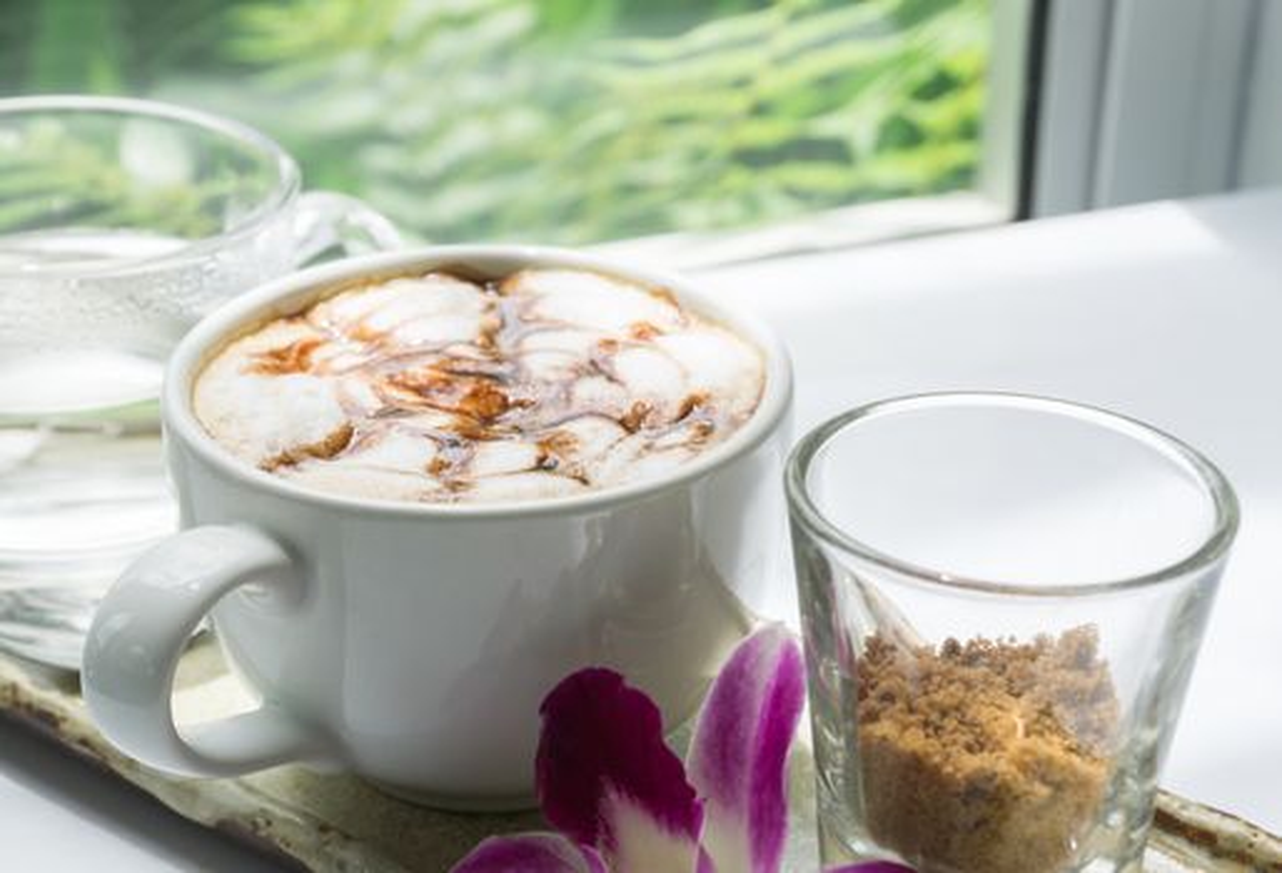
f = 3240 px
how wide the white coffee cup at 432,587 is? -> ~10.5 cm
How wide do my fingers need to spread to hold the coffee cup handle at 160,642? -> ~3.1 cm
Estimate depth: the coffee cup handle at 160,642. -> ~46.7 cm
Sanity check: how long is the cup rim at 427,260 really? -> ~10.0 cm
